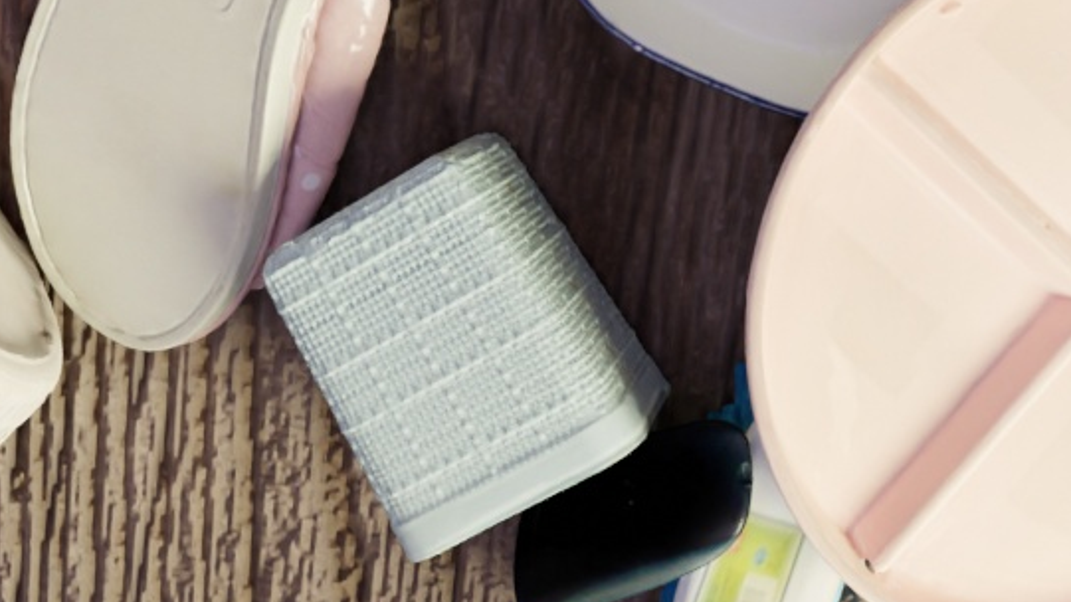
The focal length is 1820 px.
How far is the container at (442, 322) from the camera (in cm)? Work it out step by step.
Edge pixels: (390, 181), (555, 495)
Physical size ≈ 11.9 cm
Apparent size = √((555 - 390)² + (495 - 181)²) = 355 px
Distance from the camera = focal length · physical size / apparent size = 1820 · 11.9 / 355 = 61.0 cm
